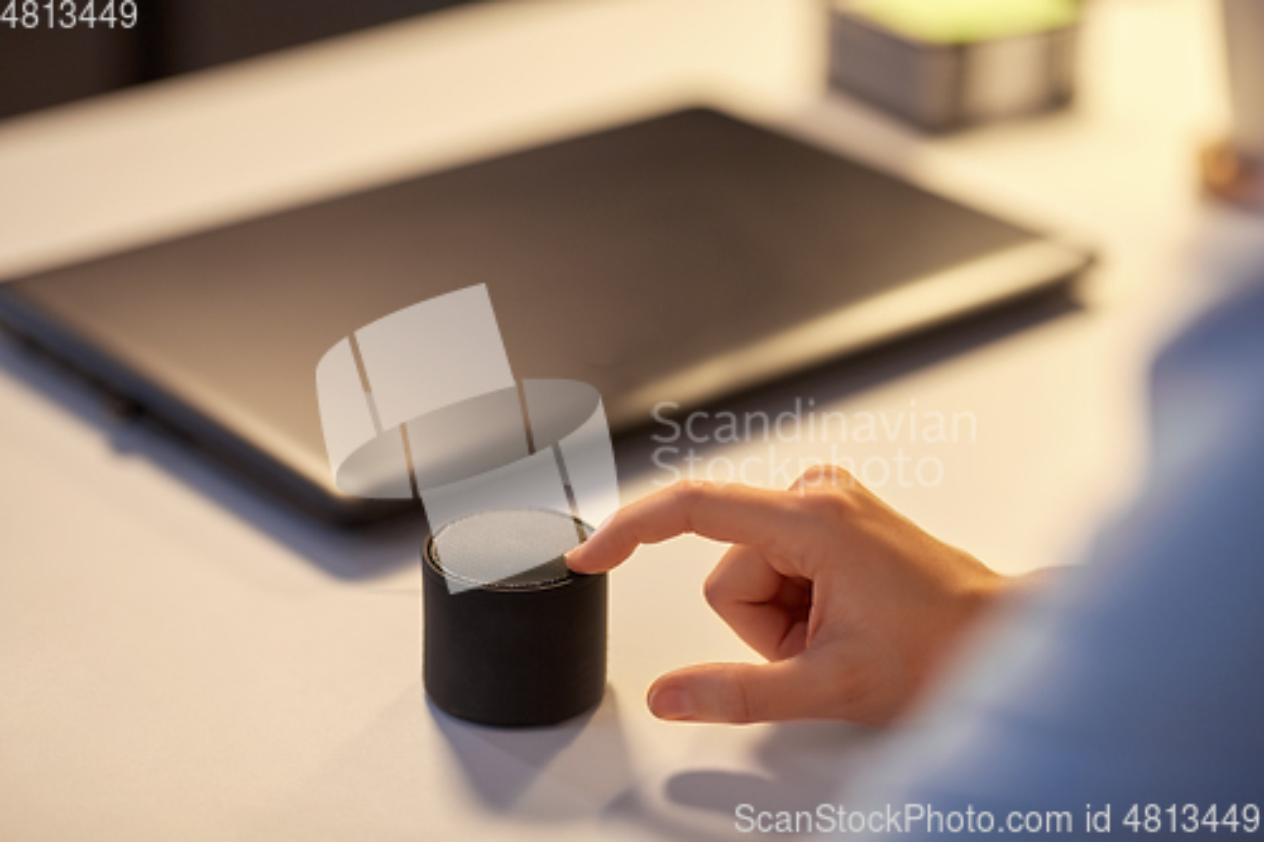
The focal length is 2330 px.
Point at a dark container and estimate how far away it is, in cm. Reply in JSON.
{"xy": [511, 635], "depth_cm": 61.9}
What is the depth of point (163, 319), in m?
0.79
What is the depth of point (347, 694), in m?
0.65
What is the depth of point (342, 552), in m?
0.71
